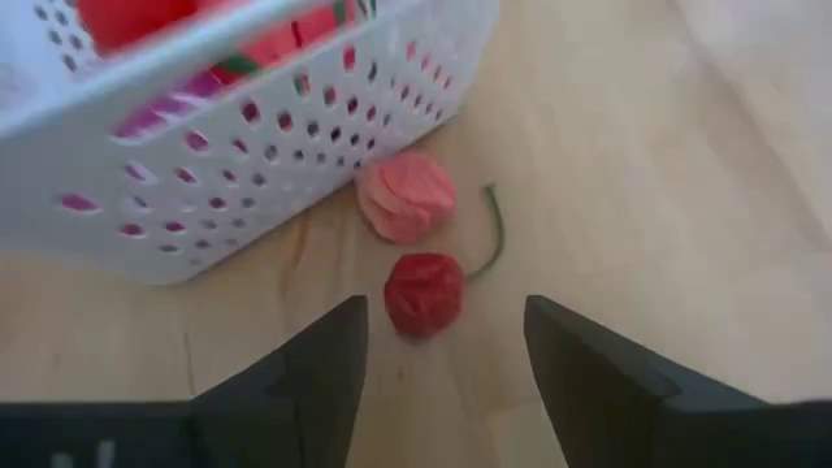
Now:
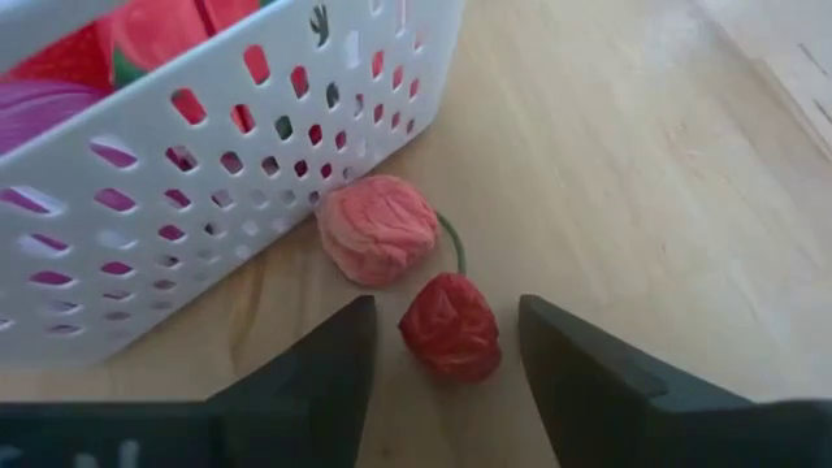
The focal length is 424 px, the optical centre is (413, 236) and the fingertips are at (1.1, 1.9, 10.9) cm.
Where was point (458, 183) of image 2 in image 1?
[474, 165]
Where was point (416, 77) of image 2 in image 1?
[450, 76]
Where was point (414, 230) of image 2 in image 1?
[437, 198]
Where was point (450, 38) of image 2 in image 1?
[481, 47]
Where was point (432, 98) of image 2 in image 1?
[459, 93]
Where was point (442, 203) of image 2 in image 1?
[461, 178]
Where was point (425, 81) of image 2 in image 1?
[456, 80]
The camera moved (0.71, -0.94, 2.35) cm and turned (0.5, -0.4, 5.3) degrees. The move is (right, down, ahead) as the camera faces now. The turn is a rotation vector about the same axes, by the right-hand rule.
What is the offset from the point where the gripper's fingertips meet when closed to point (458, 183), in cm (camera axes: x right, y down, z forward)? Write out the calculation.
In image 1: (474, 165)
Lens distortion: small
Corrected for the turn = (474, 165) rotated by (-0.5, 0.4, -5.3) degrees = (470, 163)
Shift in y = 163 - 183 = -20 px
Pixels from centre = 163 - 236 = -73 px
Depth = (focal length · move down - pixels from centre · move ahead) / shift = (424 · (-0.94) - (-73) · 2.35) / (-20) = (-398.56 - (-171.55)) / (-20) = -227.01 / (-20) = 11.4 cm
Right of the camera = (x - centre x) · depth / focal length = (458 - 413) · 11.4 / 424 = 1.2 cm
Down from the camera = (y - centre y) · depth / focal length = (183 - 236) · 11.4 / 424 = -1.4 cm
From the fingertips = (right, down, depth) - fingertips = (1.2, -1.4, 11.4) - (1.1, 1.9, 10.9) = (0.1, -3.3, 0.5) cm
Between the fingers? no
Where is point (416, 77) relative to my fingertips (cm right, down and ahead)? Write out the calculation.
In image 1: (450, 76)
Lens distortion: small
Corrected for the turn = (450, 76) rotated by (-0.5, 0.4, -5.3) degrees = (438, 77)
Shift in x = 438 - 416 = 22 px
Pixels from centre = 438 - 413 = 25 px
Depth = (focal length · move right - pixels from centre · move ahead) / shift = (424 · 0.71 - 25 · 2.35) / 22 = (301.04 - 58.75) / 22 = 242.29 / 22 = 11.0 cm
Right of the camera = (x - centre x) · depth / focal length = (416 - 413) · 11.0 / 424 = 0.1 cm
Down from the camera = (y - centre y) · depth / focal length = (77 - 236) · 11.0 / 424 = -4.1 cm
From the fingertips = (right, down, depth) - fingertips = (0.1, -4.1, 11.0) - (1.1, 1.9, 10.9) = (-1.0, -6.0, 0.1) cm
Between the fingers? no
